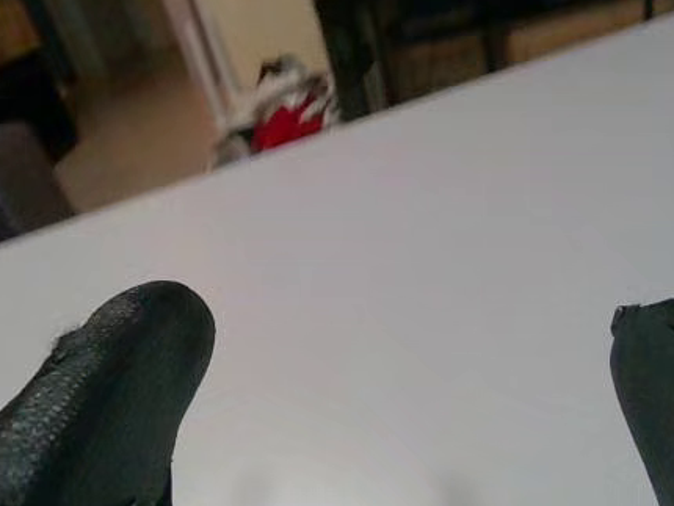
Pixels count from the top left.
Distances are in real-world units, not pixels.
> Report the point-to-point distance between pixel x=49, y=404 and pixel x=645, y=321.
roughly 7.6 centimeters
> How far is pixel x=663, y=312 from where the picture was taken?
roughly 8.5 centimeters
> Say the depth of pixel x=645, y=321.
roughly 8.8 centimeters
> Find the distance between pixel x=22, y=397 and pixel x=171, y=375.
roughly 2.1 centimeters
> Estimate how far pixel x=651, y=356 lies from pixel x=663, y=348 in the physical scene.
roughly 0.4 centimeters
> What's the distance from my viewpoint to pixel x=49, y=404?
roughly 6.6 centimeters
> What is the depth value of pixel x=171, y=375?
roughly 8.7 centimeters
